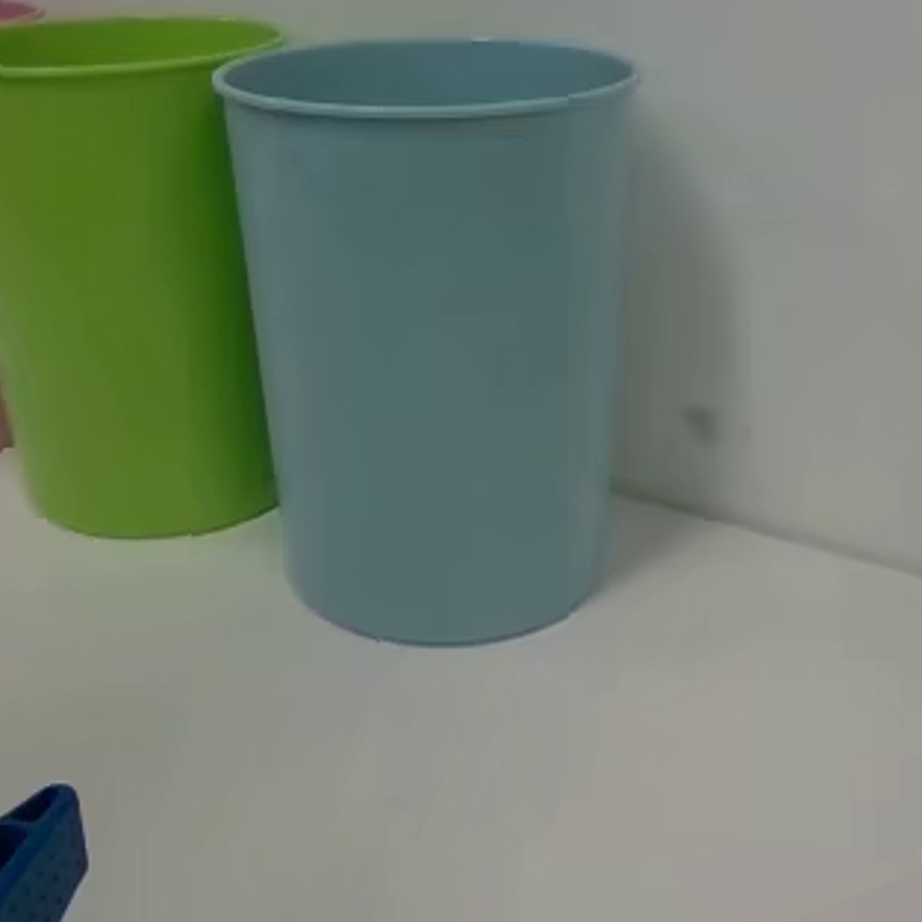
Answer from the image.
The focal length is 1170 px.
In the real world, the longest dimension of the light blue bin is about 26.5 cm.
The light blue bin measures 14.2 cm across.
